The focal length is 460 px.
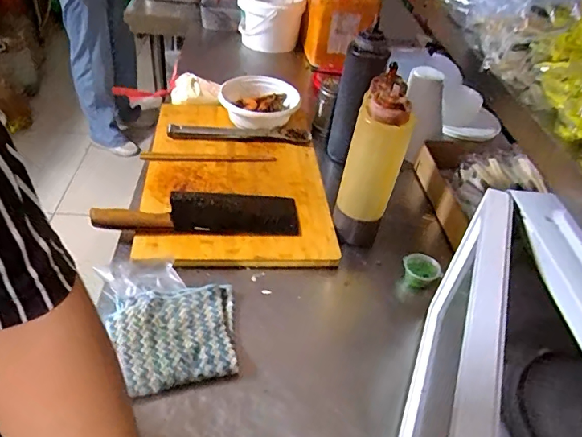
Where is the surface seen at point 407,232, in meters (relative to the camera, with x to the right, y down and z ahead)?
(0.206, 0.025, 0.816)

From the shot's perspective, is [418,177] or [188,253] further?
[418,177]

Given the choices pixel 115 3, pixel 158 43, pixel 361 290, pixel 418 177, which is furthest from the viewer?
pixel 115 3

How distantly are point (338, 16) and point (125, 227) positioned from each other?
0.787 metres

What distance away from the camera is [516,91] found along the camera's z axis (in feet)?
1.950

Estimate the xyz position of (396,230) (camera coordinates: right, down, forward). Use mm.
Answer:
(188, 21, 825)

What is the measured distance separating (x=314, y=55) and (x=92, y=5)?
1088 millimetres

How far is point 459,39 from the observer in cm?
71.8

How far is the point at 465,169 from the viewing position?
932mm

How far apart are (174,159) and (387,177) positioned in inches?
15.93

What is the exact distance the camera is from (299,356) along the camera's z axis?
2.004 feet

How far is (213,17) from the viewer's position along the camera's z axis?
1.353m

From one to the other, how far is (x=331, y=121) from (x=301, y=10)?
429 mm

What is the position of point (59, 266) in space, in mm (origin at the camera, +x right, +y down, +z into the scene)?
(-155, 32, 305)

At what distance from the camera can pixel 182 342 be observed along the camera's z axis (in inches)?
22.49

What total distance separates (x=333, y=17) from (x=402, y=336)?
0.833 m

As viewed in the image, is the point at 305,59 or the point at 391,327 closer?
the point at 391,327

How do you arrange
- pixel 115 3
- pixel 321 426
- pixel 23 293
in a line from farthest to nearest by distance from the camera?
pixel 115 3 → pixel 321 426 → pixel 23 293

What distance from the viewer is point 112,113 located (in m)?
2.041

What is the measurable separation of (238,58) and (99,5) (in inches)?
33.75

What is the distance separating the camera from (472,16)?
0.693 meters

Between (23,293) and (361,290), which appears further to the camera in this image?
(361,290)

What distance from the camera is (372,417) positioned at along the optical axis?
562mm
